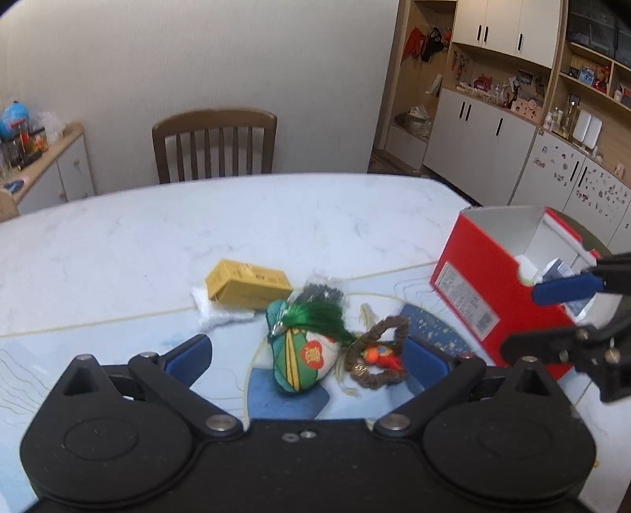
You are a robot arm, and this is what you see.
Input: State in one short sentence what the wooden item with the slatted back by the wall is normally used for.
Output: It is normally used for sitting on.
Input: Estimate the distance that separates the point at (x=445, y=57) and the tabletop @ (x=158, y=236). (in centimetres) A rough figure will do.
Output: 305 centimeters
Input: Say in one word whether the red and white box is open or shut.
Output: Open
Input: For the log: distance between the green tasselled sachet @ (x=304, y=355) and the point at (x=115, y=143)? (in centimetres) A rough figure will do.
Output: 112 centimeters
Input: depth of the point at (x=507, y=110)
(in centimetres) A rough figure will do.
Output: 156 centimeters
Input: Which is closer to where the photo was taken from, the tabletop @ (x=158, y=236) or the green tasselled sachet @ (x=304, y=355)?
Output: The green tasselled sachet
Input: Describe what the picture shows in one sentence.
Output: A black gripper with blue pads faces a pale marble-look table holding a small yellow box, a green tasselled pouch, a brown braided ring with orange decorations and a red and white box, with a wooden chair and white cabinets behind.
